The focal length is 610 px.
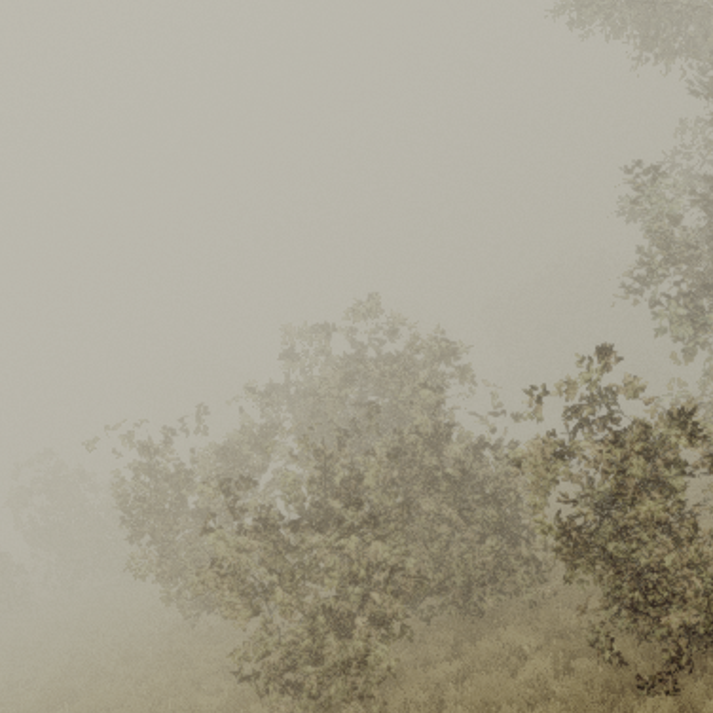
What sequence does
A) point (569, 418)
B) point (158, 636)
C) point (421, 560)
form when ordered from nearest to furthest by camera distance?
point (569, 418) → point (421, 560) → point (158, 636)

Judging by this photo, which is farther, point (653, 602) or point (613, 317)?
point (613, 317)

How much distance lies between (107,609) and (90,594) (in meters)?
8.39

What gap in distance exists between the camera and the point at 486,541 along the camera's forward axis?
33.3 ft

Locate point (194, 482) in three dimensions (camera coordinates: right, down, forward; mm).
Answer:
(-3700, 2997, 14534)

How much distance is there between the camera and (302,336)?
1782 cm

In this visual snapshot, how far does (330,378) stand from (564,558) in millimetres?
8585

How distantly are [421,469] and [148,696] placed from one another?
23.4 ft

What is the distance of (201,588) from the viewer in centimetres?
855

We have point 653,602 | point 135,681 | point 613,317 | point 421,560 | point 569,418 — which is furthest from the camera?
point 613,317

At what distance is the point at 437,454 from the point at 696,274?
21.1 feet

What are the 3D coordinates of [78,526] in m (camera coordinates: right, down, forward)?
(-13.22, 8.32, 30.52)

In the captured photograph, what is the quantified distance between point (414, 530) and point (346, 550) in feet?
7.60

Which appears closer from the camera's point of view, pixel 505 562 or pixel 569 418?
pixel 569 418

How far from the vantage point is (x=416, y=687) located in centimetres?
863

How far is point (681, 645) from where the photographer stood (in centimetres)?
644

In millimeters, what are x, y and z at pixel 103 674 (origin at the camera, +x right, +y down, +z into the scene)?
(-5968, 7657, 14887)

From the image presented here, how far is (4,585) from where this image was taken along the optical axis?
28.9 meters

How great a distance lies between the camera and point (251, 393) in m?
15.0

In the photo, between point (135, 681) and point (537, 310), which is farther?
point (537, 310)
